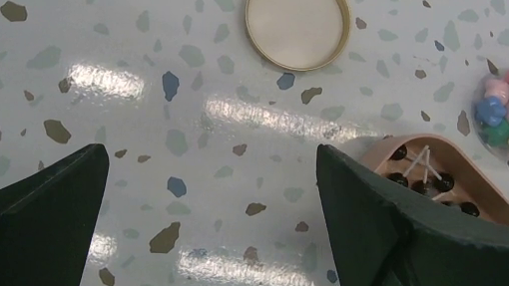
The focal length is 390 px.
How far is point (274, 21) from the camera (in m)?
0.306
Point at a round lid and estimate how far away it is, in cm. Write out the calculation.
Position in the image: (297, 11)
Opposite edges: (246, 17), (349, 17)
Span in pixels = 349 - 246 = 103 px
True span ≈ 8.5 cm
Depth = focal length × true span / span in pixels = 390 × 8.5 / 103 = 32.2 cm
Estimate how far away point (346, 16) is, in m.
0.312
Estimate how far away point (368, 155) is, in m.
0.296
